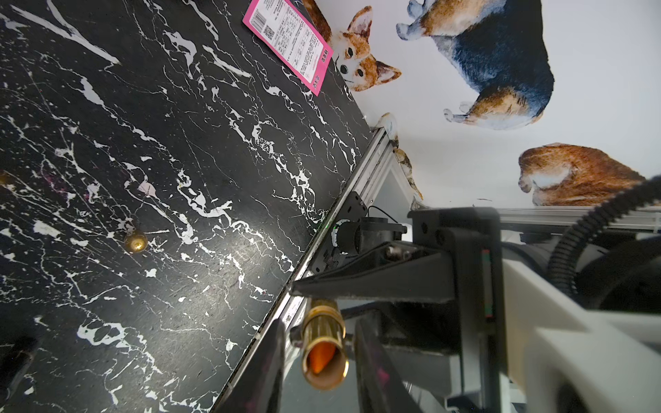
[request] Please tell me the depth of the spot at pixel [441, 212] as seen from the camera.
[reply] I'd say 5.5 inches.
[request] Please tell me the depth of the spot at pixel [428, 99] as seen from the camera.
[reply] I'd say 20.2 inches.
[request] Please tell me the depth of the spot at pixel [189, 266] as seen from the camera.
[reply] I'd say 12.5 inches.
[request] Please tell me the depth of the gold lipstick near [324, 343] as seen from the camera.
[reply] I'd say 4.1 inches.
